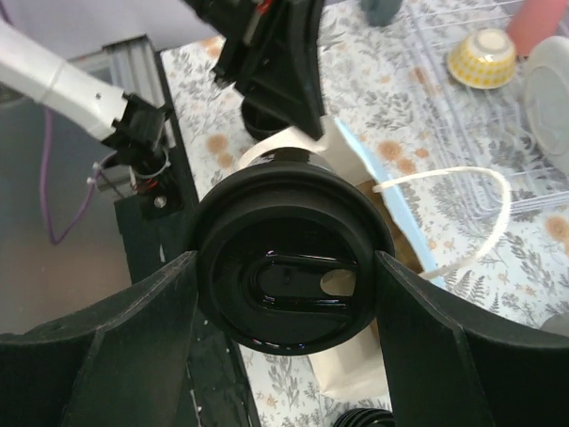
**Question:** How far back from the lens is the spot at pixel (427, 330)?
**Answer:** 0.083 m.

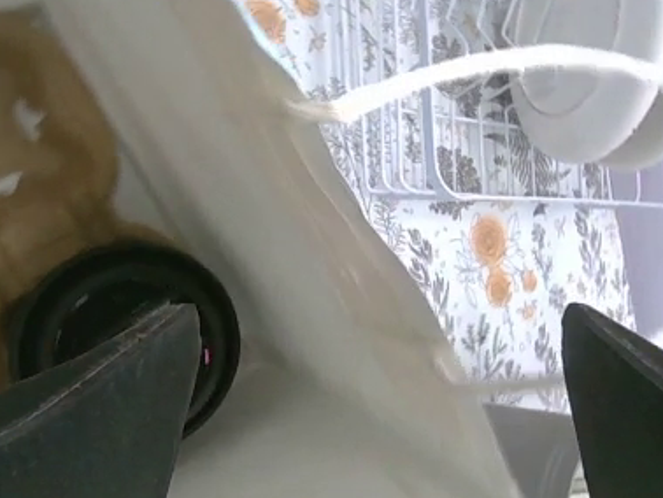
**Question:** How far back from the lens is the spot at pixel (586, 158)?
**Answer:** 0.481 m.

